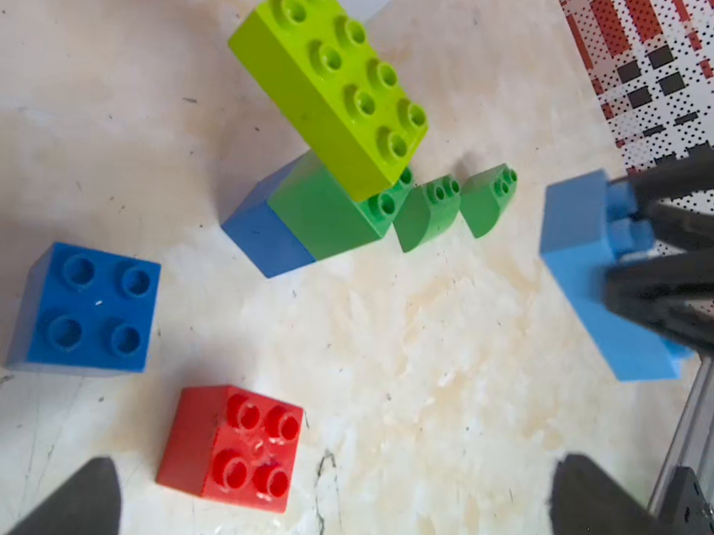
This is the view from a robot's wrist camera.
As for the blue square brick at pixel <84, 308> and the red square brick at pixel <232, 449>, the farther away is the red square brick.
